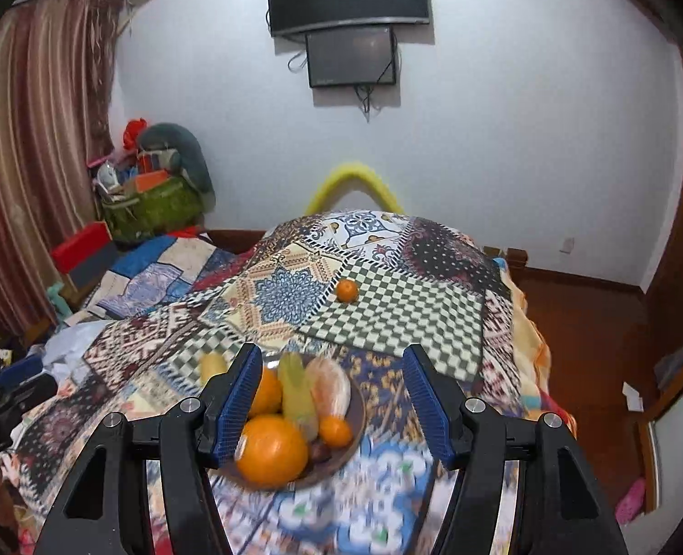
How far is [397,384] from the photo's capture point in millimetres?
318

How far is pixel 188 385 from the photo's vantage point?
0.311m

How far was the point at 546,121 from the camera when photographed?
908 mm

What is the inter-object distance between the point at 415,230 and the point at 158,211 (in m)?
1.386

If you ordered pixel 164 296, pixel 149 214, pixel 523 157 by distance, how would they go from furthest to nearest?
1. pixel 149 214
2. pixel 523 157
3. pixel 164 296

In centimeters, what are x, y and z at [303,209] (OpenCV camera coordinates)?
(-21.1, -37.6, 152.6)

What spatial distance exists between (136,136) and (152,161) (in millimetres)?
322

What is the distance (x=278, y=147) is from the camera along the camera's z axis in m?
1.342

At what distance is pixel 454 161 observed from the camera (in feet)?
3.870

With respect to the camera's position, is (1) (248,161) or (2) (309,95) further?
(1) (248,161)

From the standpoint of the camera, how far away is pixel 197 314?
16.77 inches

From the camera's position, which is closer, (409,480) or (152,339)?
(409,480)

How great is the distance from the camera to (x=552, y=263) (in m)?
1.311

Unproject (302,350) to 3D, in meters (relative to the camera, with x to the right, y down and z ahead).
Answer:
(-0.054, 0.102, 0.382)

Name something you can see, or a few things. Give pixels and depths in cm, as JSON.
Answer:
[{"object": "fruit plate", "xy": [355, 429], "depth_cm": 25.4}, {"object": "bed quilt", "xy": [398, 317], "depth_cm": 42.2}]

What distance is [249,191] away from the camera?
1530 millimetres

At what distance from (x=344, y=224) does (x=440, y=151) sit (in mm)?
882

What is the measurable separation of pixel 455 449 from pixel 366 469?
0.215 metres
